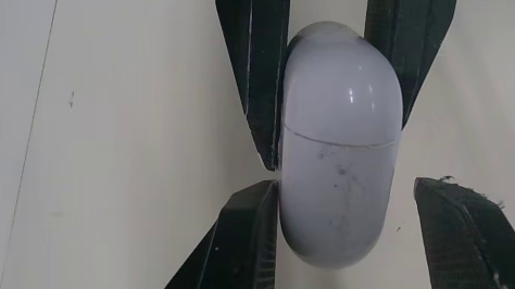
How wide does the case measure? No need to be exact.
Around 2 cm
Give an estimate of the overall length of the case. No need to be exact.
Around 5 cm
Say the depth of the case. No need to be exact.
Around 8 cm
